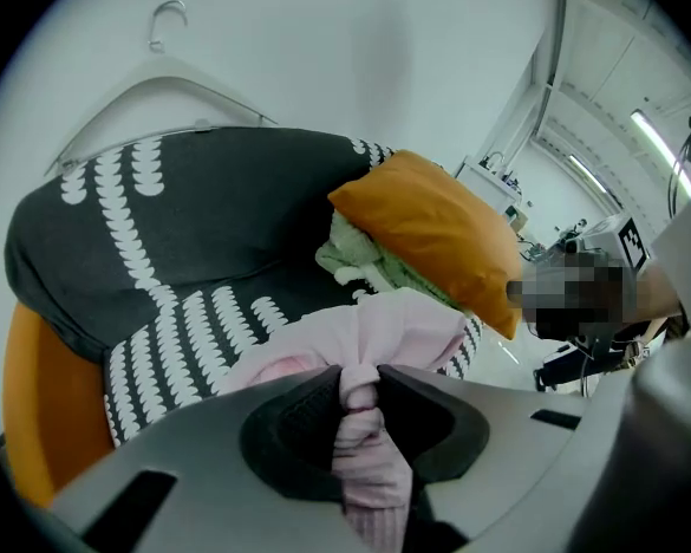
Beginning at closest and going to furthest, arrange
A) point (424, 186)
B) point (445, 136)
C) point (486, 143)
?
point (424, 186)
point (445, 136)
point (486, 143)

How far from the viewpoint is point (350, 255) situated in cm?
41.7

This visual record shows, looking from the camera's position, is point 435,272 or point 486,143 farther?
point 486,143

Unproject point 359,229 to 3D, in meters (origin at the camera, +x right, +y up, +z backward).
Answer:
(0.033, 0.110, -0.409)

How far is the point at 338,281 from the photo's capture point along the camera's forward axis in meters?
0.436

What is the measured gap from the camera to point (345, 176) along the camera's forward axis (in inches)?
17.18

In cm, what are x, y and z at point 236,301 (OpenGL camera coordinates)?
(-23.6, -5.4, -35.5)

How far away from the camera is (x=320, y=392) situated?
2.97 inches

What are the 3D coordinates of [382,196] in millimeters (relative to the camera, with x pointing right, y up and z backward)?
(74, 166, -348)

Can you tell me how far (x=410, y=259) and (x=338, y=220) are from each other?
195mm

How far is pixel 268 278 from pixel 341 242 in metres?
0.197

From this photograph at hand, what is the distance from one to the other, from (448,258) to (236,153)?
0.454 meters

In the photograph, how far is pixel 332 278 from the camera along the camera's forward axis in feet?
1.486

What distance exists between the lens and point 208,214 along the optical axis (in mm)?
277

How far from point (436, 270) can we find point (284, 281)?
1.149 ft

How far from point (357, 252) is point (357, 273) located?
2.30 inches

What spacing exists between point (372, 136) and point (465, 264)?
48.2 cm

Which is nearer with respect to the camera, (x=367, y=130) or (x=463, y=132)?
(x=367, y=130)

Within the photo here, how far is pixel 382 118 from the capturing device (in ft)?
1.469

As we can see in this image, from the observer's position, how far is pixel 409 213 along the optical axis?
340 millimetres

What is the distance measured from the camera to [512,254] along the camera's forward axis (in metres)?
0.333

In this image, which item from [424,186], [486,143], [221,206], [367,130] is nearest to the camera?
[221,206]

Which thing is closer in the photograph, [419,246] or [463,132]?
[419,246]
